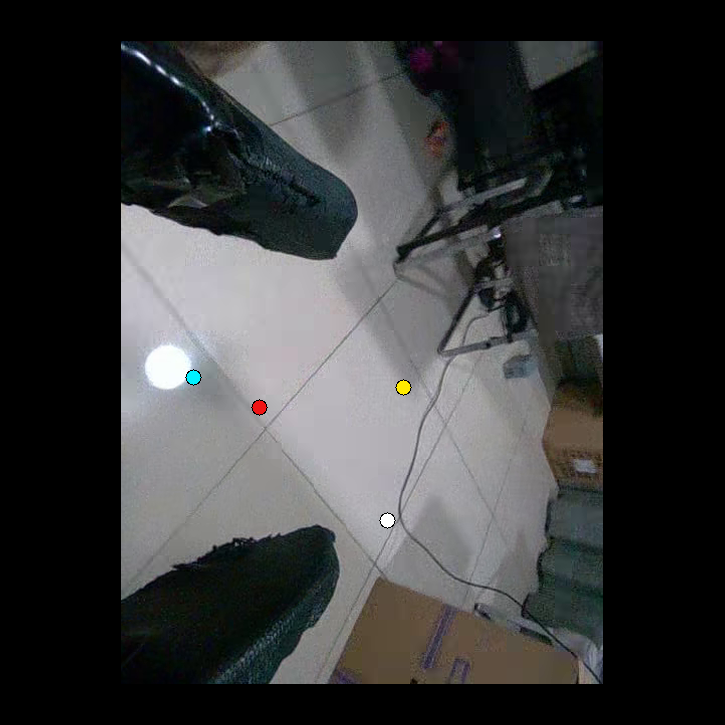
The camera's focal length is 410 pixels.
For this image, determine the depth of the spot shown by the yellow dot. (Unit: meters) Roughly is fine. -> Somewhere near 1.3 m.
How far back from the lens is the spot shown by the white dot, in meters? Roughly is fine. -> Roughly 1.2 m.
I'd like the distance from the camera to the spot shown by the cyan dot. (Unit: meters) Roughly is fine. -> It's about 0.8 m away.
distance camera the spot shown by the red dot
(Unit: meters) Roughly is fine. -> Close to 0.9 m.
